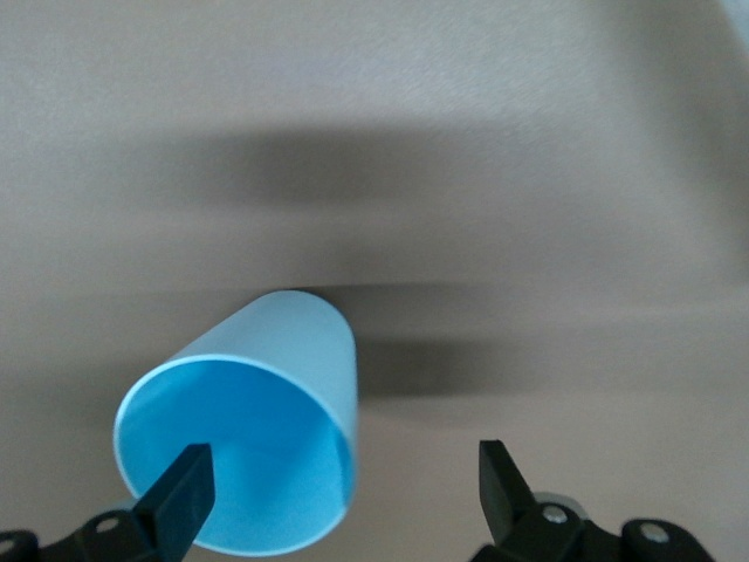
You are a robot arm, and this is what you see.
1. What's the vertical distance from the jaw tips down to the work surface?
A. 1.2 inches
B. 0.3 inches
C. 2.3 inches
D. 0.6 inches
C
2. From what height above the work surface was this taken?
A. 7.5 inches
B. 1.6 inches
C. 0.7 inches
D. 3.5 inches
A
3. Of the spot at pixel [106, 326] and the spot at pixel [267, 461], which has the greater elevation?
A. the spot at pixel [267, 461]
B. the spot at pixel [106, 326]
A
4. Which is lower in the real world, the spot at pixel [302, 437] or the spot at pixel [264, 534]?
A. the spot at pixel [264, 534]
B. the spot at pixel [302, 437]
B
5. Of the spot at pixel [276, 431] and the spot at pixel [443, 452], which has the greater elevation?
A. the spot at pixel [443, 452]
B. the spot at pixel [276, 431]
B
